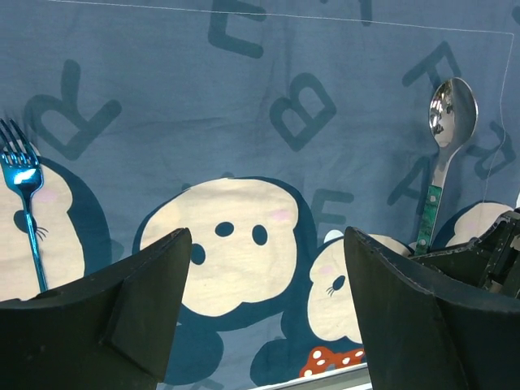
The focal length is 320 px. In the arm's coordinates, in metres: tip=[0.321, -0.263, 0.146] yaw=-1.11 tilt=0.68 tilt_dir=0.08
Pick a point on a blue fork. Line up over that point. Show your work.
Blue fork: at (23, 183)
Where the gripper would land: (225, 183)
Offset right in the picture ≈ -0.146 m
Offset up in the picture ≈ 0.009 m
Picture right, in the arm's axes = (cos(yaw), sin(yaw)) = (cos(-1.11), sin(-1.11)) = (0.445, -0.896)
Picture up, in the arm's axes = (-sin(yaw), cos(yaw)) = (0.896, 0.445)
Move = offset right × picture right + offset up × picture up = -0.146 × (0.445, -0.896) + 0.009 × (0.896, 0.445) = (-0.057, 0.135) m
Goal = tip + move = (0.321, -0.263) + (-0.057, 0.135) = (0.264, -0.128) m
Distance to move = √((-0.057)² + 0.135²) = 0.147 m
Lined up before the move (within 0.02 m)? 0.147 ≥ 0.02, so no
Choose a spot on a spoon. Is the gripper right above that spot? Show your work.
Spoon: at (443, 110)
Where the gripper would land: (225, 183)
Offset right in the picture ≈ 0.209 m
Offset up in the picture ≈ 0.059 m
Picture right, in the arm's axes = (cos(yaw), sin(yaw)) = (cos(-1.11), sin(-1.11)) = (0.445, -0.896)
Picture up, in the arm's axes = (-sin(yaw), cos(yaw)) = (0.896, 0.445)
Move = offset right × picture right + offset up × picture up = 0.209 × (0.445, -0.896) + 0.059 × (0.896, 0.445) = (0.146, -0.161) m
Goal = tip + move = (0.321, -0.263) + (0.146, -0.161) = (0.467, -0.424) m
Distance to move = √(0.146² + (-0.161)²) = 0.217 m
Lined up (within 0.02 m)? 0.217 ≥ 0.02, so no
